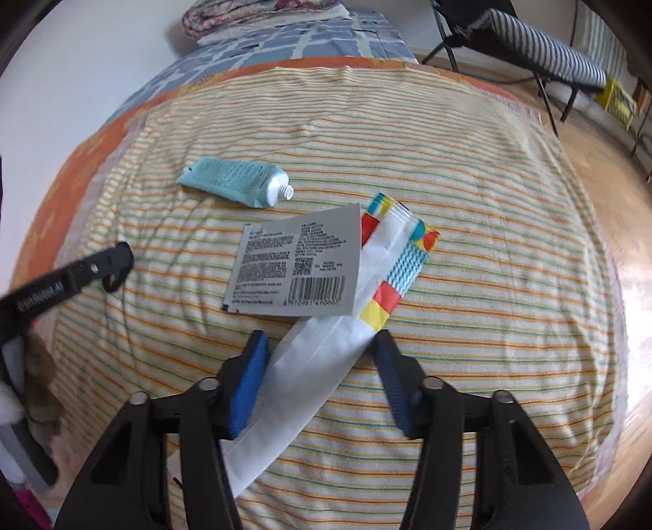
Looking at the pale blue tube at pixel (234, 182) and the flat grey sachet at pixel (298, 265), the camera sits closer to the flat grey sachet.
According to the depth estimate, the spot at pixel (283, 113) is 21 cm from the camera.
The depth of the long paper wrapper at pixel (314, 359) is 10 cm.
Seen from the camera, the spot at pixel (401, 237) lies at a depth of 12 cm.
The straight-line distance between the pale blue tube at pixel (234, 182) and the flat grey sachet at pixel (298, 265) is 8 cm.
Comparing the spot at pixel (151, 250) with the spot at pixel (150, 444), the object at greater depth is the spot at pixel (151, 250).
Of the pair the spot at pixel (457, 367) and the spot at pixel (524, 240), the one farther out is the spot at pixel (524, 240).
